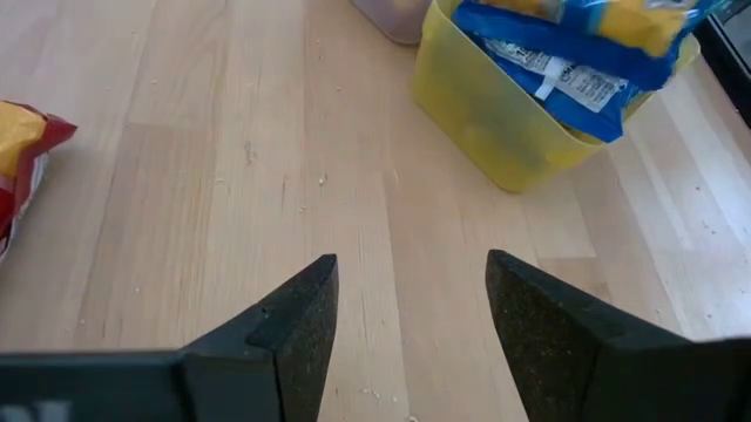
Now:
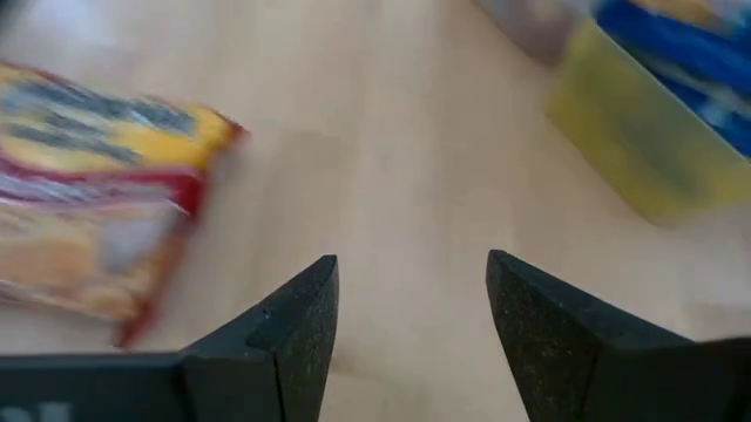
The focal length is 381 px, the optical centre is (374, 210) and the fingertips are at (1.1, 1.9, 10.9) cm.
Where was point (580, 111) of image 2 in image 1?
[439, 95]
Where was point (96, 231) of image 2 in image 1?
out of view
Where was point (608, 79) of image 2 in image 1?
[458, 63]
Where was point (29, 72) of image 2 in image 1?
out of view
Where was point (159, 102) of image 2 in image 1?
out of view
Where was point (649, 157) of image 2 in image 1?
[500, 135]
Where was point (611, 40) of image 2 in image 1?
[455, 26]
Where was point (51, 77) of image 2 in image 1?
out of view
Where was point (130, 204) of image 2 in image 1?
out of view
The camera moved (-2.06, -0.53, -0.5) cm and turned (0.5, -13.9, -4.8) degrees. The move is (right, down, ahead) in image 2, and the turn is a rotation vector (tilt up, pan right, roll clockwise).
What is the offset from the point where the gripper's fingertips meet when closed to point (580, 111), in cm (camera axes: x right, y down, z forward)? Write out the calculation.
In image 1: (439, 95)
Lens distortion: small
With the camera's turn undone = (439, 95) rotated by (-0.5, 13.9, 4.8) degrees = (550, 100)
Parallax in x = 550 - 580 = -30 px
Pixels from centre = 550 - 374 = 176 px
Depth = (focal length × move right - pixels from centre × move ahead) / parallax = (381 × (-2.06) - 176 × (-0.5)) / (-30) = (-784.86 - (-88)) / (-30) = -696.86 / (-30) = 23.2 cm
Right of the camera = (x - centre x) × depth / focal length = (580 - 374) × 23.2 / 381 = 12.5 cm
Down from the camera = (y - centre y) × depth / focal length = (111 - 210) × 23.2 / 381 = -6.0 cm
Offset = (right, down, depth) - fingertips = (12.5, -6.0, 23.2) - (1.1, 1.9, 10.9) = (11.4, -7.9, 12.3) cm
Between the fingers? no
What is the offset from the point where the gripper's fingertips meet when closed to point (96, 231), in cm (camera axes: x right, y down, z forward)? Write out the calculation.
In image 1: out of view, so can't triangulate
Estimated depth ≈ 14.8 cm
Right of the camera = (x - centre x) × depth / focal length = (96 - 374) × 14.8 / 381 = -10.8 cm
Down from the camera = (y - centre y) × depth / focal length = (231 - 210) × 14.8 / 381 = 0.8 cm
Offset = (right, down, depth) - fingertips = (-10.8, 0.8, 14.8) - (1.1, 1.9, 10.9) = (-11.9, -1.1, 3.9) cm
Between the fingers? no
